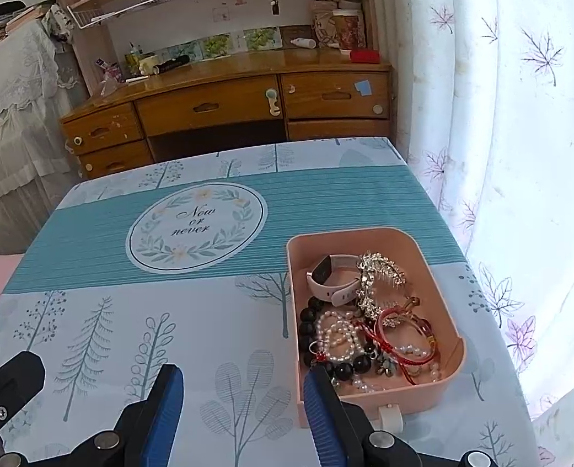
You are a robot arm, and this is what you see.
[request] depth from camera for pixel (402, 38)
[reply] 74.6 cm
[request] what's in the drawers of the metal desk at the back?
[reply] the desk is wooden, and its drawers are closed
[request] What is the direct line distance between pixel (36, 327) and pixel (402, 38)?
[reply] 98.2 cm
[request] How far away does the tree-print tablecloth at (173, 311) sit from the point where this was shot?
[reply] 33.3 cm
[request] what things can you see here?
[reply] jewelry tray, printed tablecloth, wooden desk, curtains
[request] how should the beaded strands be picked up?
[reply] lift one strand slowly and gently so it doesn't snag on the others or snap.
